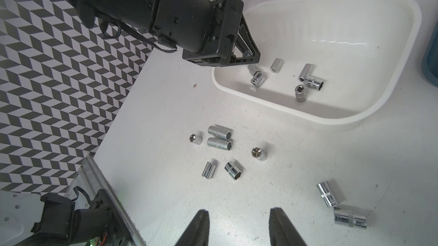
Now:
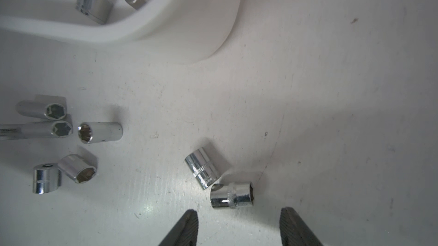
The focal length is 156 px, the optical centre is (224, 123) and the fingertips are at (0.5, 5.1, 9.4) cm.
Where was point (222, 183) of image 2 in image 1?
[340, 208]
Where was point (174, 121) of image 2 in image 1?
[306, 160]
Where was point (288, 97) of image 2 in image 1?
[395, 167]
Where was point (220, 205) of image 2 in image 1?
[341, 222]
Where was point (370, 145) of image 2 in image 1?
out of view
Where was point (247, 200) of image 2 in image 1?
[363, 225]
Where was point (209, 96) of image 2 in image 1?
[335, 152]
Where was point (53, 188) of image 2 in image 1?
[209, 177]
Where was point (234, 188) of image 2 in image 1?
[353, 214]
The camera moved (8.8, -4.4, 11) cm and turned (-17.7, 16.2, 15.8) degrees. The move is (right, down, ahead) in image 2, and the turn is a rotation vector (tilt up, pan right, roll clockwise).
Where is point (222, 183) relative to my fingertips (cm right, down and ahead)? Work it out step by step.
Same point in image 1: (340, 208)
Lens distortion: small
Without the rotation = (340, 208) rotated by (17.7, -16.2, -15.8) degrees = (285, 125)
Parallax in x = 285 - 222 = 63 px
Pixels from centre = 285 - 224 = 61 px
Depth = (focal length * move right - pixels from centre * move ahead) / parallax = (156 * 8.8 - 61 * 11) / 63 = (1372.8 - 671) / 63 = 701.8 / 63 = 11.1 cm
Right of the camera ~ -0.1 cm
Down from the camera ~ 4.0 cm
From the fingertips = (right, down, depth) - fingertips = (-0.1, 4.0, 11.1) - (0.5, 5.1, 9.4) = (-0.6, -1.1, 1.7) cm
Between the fingers? no
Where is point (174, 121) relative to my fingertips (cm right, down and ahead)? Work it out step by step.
Same point in image 1: (306, 160)
Lens distortion: small
Without the rotation = (306, 160) rotated by (17.7, -16.2, -15.8) degrees = (256, 95)
Parallax in x = 256 - 174 = 82 px
Pixels from centre = 256 - 224 = 32 px
Depth = (focal length * move right - pixels from centre * move ahead) / parallax = (156 * 8.8 - 32 * 11) / 82 = (1372.8 - 352) / 82 = 1020.8 / 82 = 12.4 cm
Right of the camera = (x - centre x) * depth / focal length = (174 - 224) * 12.4 / 156 = -4.0 cm
Down from the camera = (y - centre y) * depth / focal length = (121 - 123) * 12.4 / 156 = -0.2 cm
From the fingertips = (right, down, depth) - fingertips = (-4.0, -0.2, 12.4) - (0.5, 5.1, 9.4) = (-4.5, -5.3, 3.0) cm
Between the fingers? no
